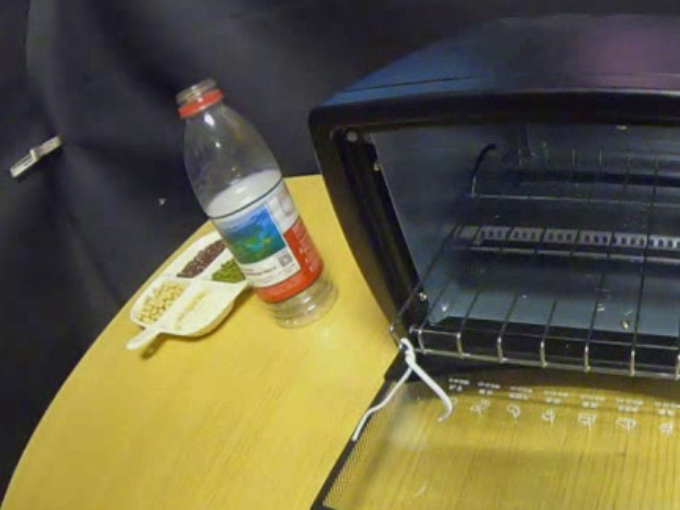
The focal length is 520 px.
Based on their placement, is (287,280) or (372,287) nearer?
(372,287)

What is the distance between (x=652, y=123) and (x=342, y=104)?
130 mm

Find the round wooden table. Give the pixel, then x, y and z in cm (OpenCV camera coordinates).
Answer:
[188, 485], at (-12.9, 16.9, 33.0)

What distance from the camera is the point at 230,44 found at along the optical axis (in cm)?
66.4

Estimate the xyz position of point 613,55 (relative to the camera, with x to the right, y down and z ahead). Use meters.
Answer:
(0.111, -0.111, 0.200)

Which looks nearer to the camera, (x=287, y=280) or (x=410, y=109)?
(x=410, y=109)

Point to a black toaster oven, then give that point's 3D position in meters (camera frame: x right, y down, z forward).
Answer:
(672,84), at (0.110, -0.078, 0.152)

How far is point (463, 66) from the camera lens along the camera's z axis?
229 mm

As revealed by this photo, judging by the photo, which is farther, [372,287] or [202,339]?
[202,339]

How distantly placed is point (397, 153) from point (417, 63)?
0.056 metres

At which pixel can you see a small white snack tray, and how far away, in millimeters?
(188, 288), 518 millimeters

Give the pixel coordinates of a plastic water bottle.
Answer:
(257,210)

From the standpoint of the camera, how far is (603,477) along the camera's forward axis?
0.682 ft

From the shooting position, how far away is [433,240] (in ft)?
1.021

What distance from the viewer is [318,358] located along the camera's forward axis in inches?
14.85

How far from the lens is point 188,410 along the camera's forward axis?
39.1 cm

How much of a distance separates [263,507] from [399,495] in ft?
0.314

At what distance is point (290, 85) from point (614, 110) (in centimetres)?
58.6

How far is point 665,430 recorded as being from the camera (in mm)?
211

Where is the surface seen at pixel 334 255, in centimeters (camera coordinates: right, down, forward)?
(-0.5, 0.1, 48.5)

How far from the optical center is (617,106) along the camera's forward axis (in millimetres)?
159

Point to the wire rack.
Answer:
(611, 298)
